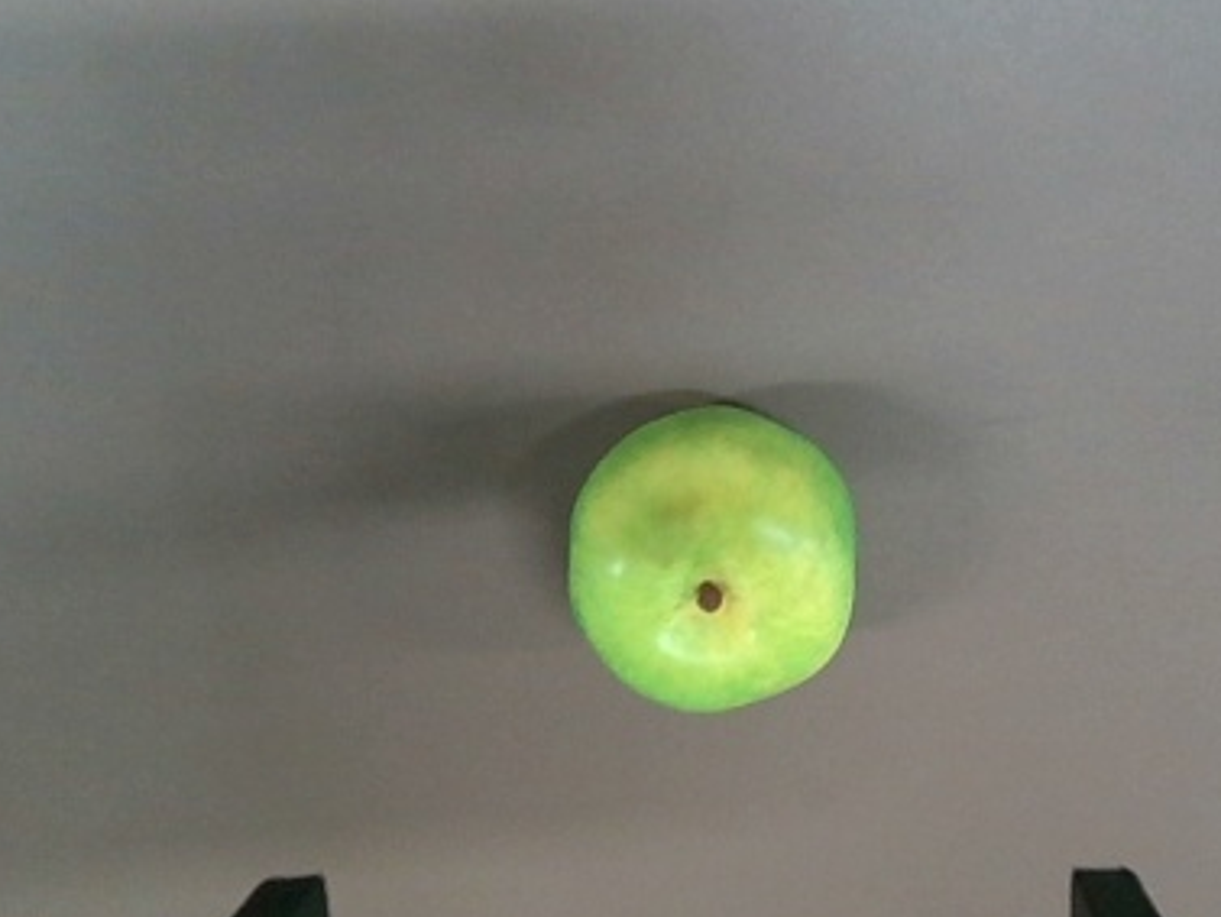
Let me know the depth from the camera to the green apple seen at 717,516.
0.322 metres
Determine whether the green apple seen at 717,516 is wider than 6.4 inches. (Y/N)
N
